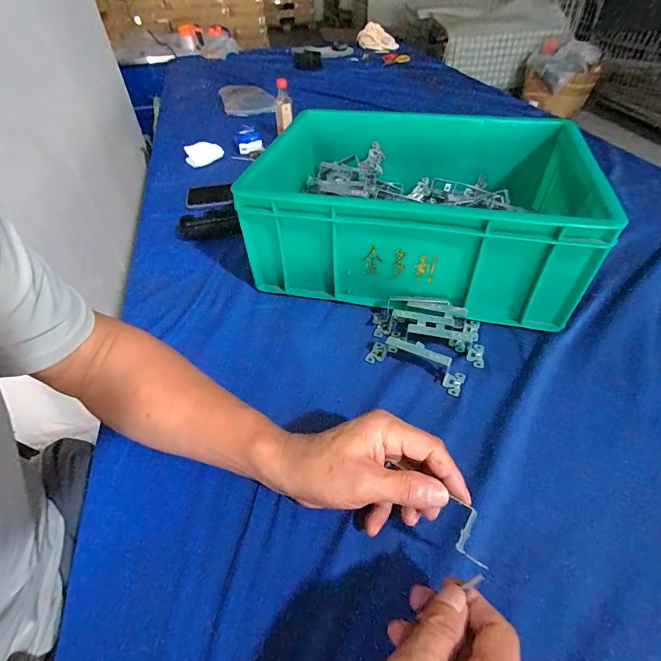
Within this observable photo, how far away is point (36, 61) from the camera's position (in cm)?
93.6

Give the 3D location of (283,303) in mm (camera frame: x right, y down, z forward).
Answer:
(-62, -35, 512)

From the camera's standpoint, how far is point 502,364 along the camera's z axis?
1.413ft

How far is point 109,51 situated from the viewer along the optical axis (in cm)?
129.1

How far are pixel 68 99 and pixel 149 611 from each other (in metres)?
1.241

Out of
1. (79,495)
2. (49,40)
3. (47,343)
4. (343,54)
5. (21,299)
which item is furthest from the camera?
(343,54)

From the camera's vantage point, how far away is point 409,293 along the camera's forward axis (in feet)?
1.573

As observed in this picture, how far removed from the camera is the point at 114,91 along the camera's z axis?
127.4cm

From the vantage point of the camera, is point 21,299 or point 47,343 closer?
point 21,299

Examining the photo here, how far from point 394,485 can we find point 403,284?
0.869 ft

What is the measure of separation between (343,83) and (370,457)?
1.434 meters

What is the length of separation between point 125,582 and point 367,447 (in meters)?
0.230

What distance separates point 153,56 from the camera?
158.9cm

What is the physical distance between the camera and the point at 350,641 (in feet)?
0.932

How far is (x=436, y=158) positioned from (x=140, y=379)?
0.550m

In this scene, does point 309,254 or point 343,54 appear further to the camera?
point 343,54

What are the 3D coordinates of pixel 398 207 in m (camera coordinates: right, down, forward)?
(0.069, -0.124, 0.391)

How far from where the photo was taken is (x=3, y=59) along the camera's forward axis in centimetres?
85.7

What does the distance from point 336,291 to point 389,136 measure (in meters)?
0.290

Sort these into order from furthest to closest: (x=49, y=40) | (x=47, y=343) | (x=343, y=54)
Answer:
(x=343, y=54) → (x=49, y=40) → (x=47, y=343)

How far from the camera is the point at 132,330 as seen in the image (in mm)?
377

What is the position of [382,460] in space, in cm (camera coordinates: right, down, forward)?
(3.8, 9.6, 28.5)

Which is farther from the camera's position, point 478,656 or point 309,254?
point 309,254
